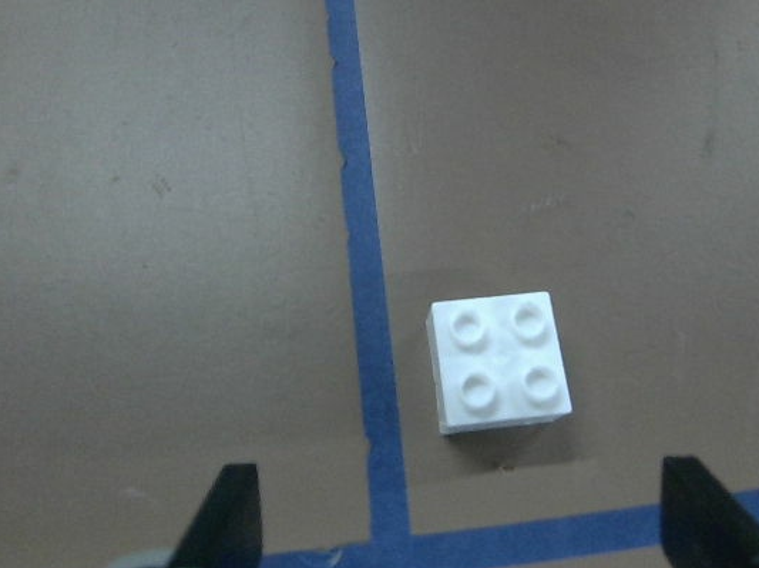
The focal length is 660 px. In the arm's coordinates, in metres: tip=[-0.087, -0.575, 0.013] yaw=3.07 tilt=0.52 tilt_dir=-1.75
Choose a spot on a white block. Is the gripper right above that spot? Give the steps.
White block: at (494, 346)
Spot straight below the gripper: (448, 481)
Error right in the image ≈ 0.011 m
Error up in the image ≈ 0.031 m
Image right, in the arm's axes = (cos(yaw), sin(yaw)) = (cos(3.07), sin(3.07)) = (-0.997, 0.072)
Image up, in the arm's axes = (-sin(yaw), cos(yaw)) = (-0.072, -0.997)
Move = error right × image right + error up × image up = 0.011 × (-0.997, 0.072) + 0.031 × (-0.072, -0.997) = (-0.013, -0.030) m
New position = tip + move = (-0.087, -0.575) + (-0.013, -0.030) = (-0.100, -0.605) m
Distance to move = √((-0.013)² + (-0.030)²) = 0.033 m
Lined up (within 0.02 m)? 0.033 ≥ 0.02, so no
